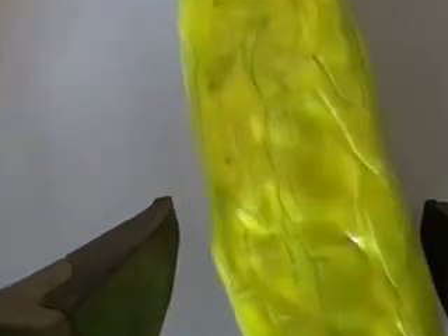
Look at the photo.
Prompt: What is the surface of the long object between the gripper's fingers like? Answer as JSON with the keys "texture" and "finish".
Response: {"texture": "wrinkled", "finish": "shiny"}

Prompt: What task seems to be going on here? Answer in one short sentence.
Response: The gripper seems to be reaching to grasp the long object between its fingers.

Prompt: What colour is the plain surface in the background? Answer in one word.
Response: Grey

Prompt: How close are the fingertips to the spot seen at 293,165, distance-wise?
Response: 0.9 inches

